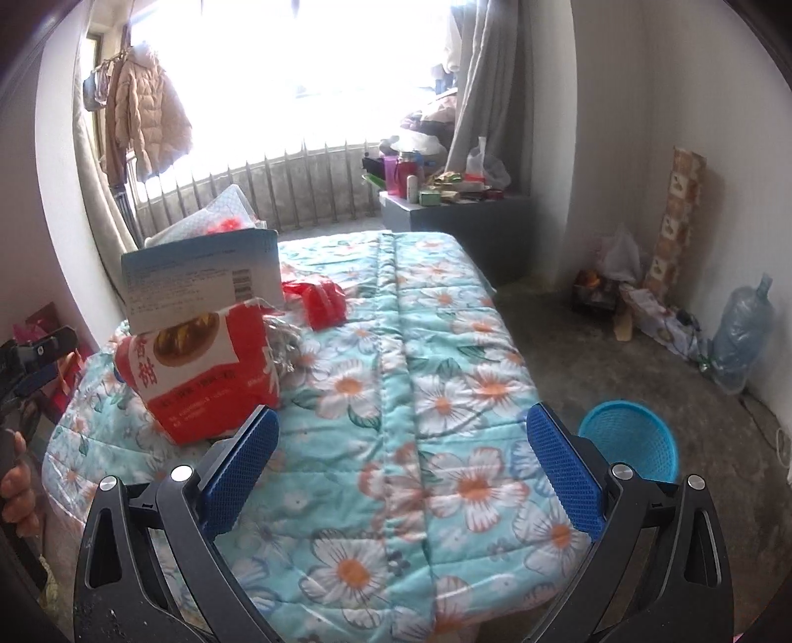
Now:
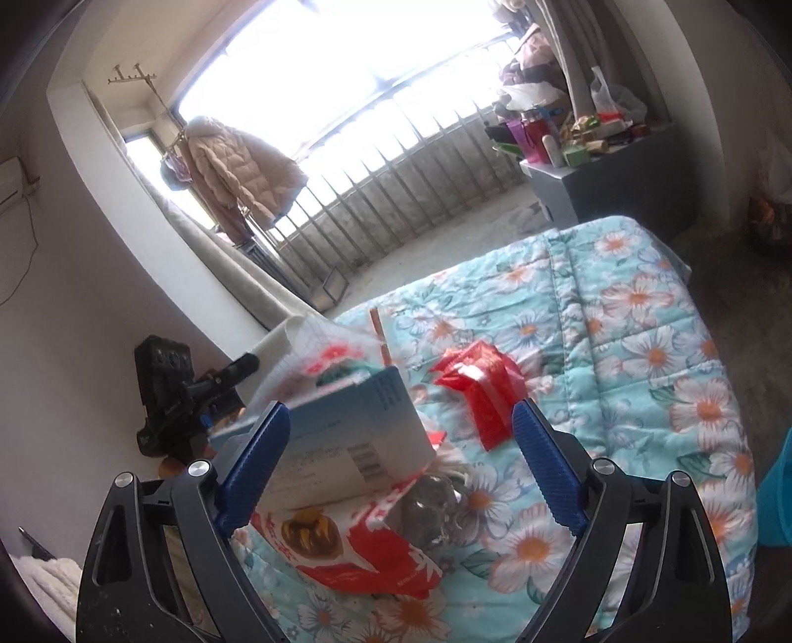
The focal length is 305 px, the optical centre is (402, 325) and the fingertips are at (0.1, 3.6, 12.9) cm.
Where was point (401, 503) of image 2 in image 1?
[262, 309]
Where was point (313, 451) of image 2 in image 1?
[206, 270]
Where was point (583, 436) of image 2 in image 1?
[385, 327]
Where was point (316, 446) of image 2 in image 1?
[210, 267]
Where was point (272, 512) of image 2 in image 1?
[148, 331]
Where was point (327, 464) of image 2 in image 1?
[213, 282]
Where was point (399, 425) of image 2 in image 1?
[268, 266]
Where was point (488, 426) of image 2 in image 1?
[316, 314]
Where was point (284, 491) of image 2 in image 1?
[169, 307]
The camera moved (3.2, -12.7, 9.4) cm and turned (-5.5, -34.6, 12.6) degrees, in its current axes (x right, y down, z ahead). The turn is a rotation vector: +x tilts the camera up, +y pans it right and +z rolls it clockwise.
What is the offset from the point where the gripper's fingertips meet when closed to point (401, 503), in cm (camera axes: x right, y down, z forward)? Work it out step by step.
Same point in image 1: (262, 309)
Lens distortion: too large to triangulate
Depth ≈ 15.1 cm
Right of the camera ≈ -0.1 cm
Down from the camera ≈ 10.1 cm
Offset = (right, down, depth) − fingertips = (-0.1, 10.1, 15.1) − (0.1, 3.6, 12.9) = (-0.2, 6.5, 2.2) cm
If I closed now, would that point be between the fingertips? no
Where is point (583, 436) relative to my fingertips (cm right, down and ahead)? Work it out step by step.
Same point in image 1: (385, 327)
Lens distortion: too large to triangulate
Depth ≈ 18.5 cm
Right of the camera ≈ 13.3 cm
Down from the camera ≈ 8.2 cm
Offset = (right, down, depth) − fingertips = (13.3, 8.2, 18.5) − (0.1, 3.6, 12.9) = (13.2, 4.6, 5.6) cm
If I closed now, would that point be between the fingertips? no
